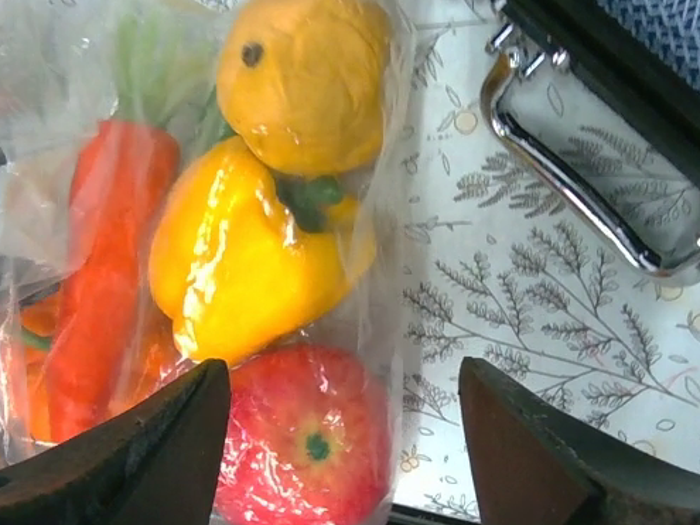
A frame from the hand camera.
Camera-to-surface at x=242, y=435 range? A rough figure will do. I'd say 20 cm.
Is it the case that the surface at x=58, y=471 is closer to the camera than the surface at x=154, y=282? yes
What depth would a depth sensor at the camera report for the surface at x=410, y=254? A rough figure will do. I'd say 26 cm.
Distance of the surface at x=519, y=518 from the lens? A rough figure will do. Approximately 10 cm.
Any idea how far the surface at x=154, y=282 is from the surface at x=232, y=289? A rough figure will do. I'd say 3 cm.
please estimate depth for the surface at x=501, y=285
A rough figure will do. I'd say 25 cm.
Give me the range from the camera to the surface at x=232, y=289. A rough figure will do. That's 21 cm.
